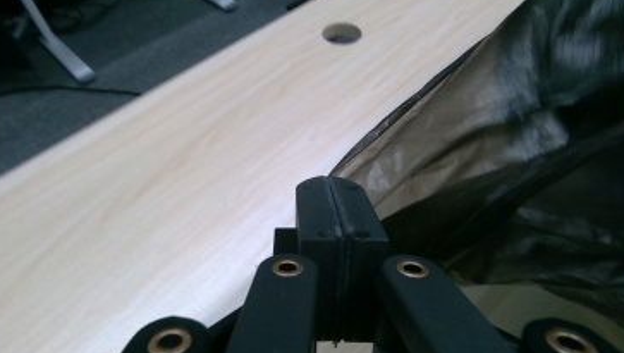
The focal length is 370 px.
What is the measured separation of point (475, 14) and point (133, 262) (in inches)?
19.43

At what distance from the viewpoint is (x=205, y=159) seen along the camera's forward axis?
0.350 metres

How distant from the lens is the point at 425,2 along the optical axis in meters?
0.515

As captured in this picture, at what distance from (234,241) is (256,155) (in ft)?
0.301

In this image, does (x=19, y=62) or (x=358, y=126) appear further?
(x=19, y=62)

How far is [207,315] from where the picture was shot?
10.28 inches

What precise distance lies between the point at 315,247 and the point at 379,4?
1.665 ft

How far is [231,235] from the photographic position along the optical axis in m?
0.301

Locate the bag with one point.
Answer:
(549, 148)

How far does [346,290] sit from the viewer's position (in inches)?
3.21

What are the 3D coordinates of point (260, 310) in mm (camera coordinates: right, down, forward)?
(-9, 22, 61)

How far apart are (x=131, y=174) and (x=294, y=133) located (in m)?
0.160

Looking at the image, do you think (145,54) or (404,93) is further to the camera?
(145,54)

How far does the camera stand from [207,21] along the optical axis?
174.8 cm

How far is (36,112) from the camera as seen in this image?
1.403 m

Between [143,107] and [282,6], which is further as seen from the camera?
[282,6]

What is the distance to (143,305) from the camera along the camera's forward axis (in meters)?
0.265

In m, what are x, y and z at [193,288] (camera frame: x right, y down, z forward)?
(-0.089, 0.084, 0.274)
